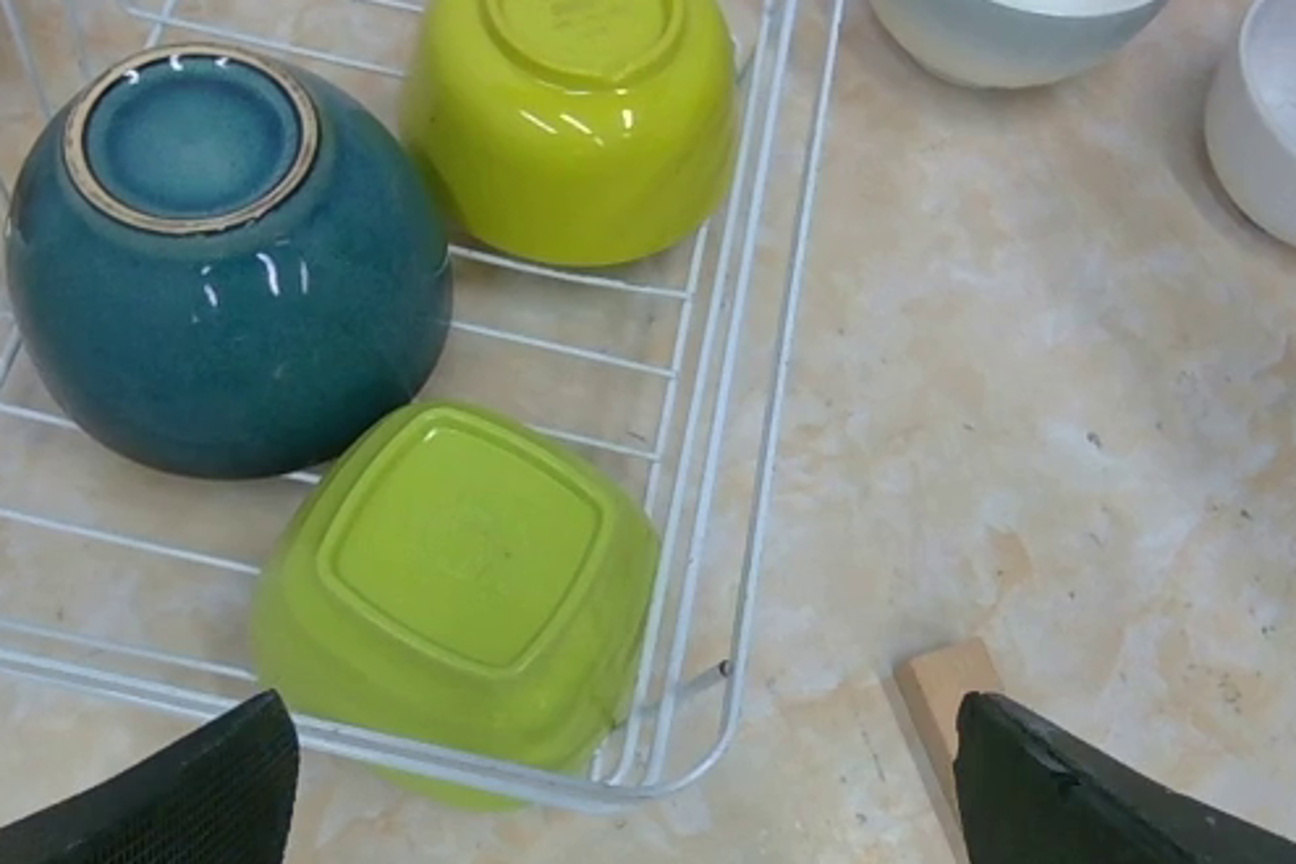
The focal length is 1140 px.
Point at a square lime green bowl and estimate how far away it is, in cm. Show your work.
Position in the image: (456, 590)
Edges: (284, 535), (646, 621)
Size in pixels = √((646 - 284)² + (621 - 535)²) = 372 px
True size ≈ 9.0 cm
Distance from the camera = focal length · true size / size in pixels = 1140 · 9.0 / 372 = 27.6 cm
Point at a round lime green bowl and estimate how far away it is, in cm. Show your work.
Position in the image: (572, 92)
Edges: (401, 108), (734, 108)
Size in pixels = 734 - 401 = 333 px
True size ≈ 10.1 cm
Distance from the camera = focal length · true size / size in pixels = 1140 · 10.1 / 333 = 34.6 cm
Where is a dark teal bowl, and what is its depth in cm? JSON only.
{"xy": [229, 263], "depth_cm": 27.1}
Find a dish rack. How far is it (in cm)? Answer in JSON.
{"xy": [773, 341], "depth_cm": 38.5}
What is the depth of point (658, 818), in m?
0.324
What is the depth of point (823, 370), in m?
0.383
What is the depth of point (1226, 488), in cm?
38.3
